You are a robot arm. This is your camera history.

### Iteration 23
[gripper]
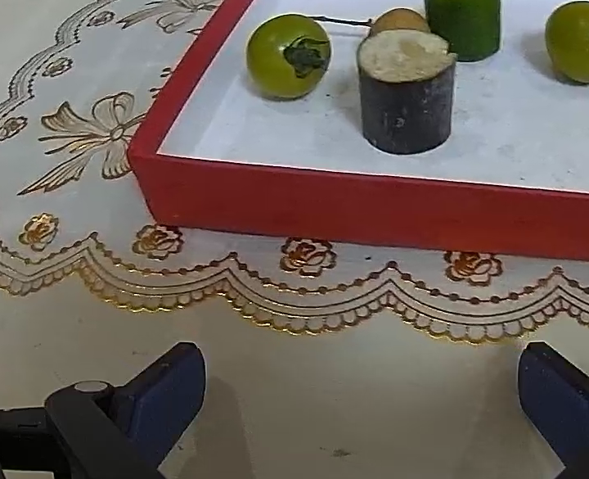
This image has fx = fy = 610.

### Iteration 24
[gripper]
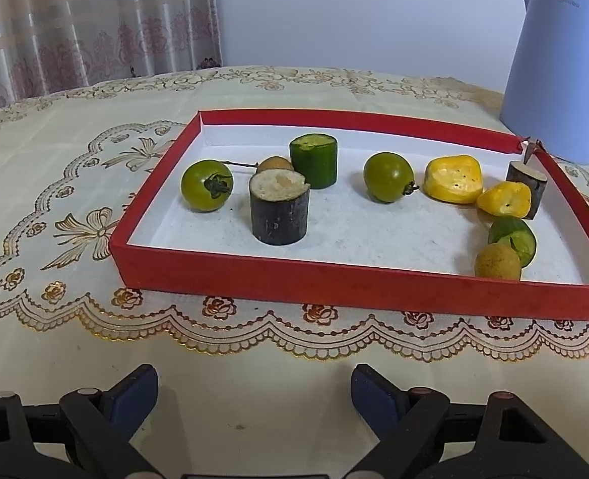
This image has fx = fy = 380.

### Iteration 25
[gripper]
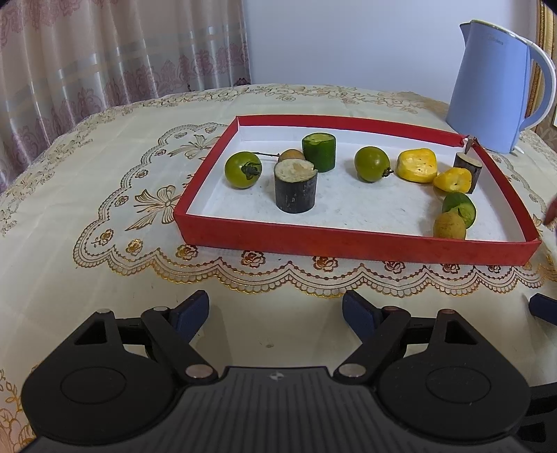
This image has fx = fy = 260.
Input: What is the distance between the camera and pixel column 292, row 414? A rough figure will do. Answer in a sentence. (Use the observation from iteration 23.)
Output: The range from the camera to pixel column 292, row 414 is 161 millimetres.
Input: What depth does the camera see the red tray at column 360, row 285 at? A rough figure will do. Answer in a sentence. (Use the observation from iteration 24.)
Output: The red tray at column 360, row 285 sits 176 millimetres from the camera.
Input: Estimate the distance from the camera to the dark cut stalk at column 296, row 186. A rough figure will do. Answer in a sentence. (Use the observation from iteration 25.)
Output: Relative to the camera, the dark cut stalk at column 296, row 186 sits at a depth of 195 millimetres.
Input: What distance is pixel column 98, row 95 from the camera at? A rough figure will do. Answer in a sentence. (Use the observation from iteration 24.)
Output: Pixel column 98, row 95 lies at roughly 489 millimetres from the camera.
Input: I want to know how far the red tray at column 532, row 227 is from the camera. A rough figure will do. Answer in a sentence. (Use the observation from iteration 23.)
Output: Judging by eye, the red tray at column 532, row 227 is 168 millimetres from the camera.
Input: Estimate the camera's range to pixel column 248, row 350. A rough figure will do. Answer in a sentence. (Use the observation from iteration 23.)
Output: Pixel column 248, row 350 lies at roughly 177 millimetres from the camera.
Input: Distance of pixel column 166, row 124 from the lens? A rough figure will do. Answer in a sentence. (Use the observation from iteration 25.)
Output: In camera coordinates, pixel column 166, row 124 has a depth of 390 millimetres.
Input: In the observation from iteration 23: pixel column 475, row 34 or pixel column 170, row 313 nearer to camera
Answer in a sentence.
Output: Measured from the camera, the closer of pixel column 475, row 34 and pixel column 170, row 313 is pixel column 170, row 313.
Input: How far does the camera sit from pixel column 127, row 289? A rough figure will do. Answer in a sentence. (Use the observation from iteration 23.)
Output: Pixel column 127, row 289 lies at roughly 196 millimetres from the camera.
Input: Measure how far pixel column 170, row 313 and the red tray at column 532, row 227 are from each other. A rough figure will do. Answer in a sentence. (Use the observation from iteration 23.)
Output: The estimated distance from the red tray at column 532, row 227 to pixel column 170, row 313 is 113 millimetres.
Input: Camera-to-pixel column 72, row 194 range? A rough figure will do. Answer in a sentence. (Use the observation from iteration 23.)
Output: Pixel column 72, row 194 lies at roughly 231 millimetres from the camera.
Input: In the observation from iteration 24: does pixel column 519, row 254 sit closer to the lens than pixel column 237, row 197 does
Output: yes
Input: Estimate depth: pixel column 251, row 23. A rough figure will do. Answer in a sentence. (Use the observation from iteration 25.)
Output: Looking through the camera, pixel column 251, row 23 is about 940 millimetres away.
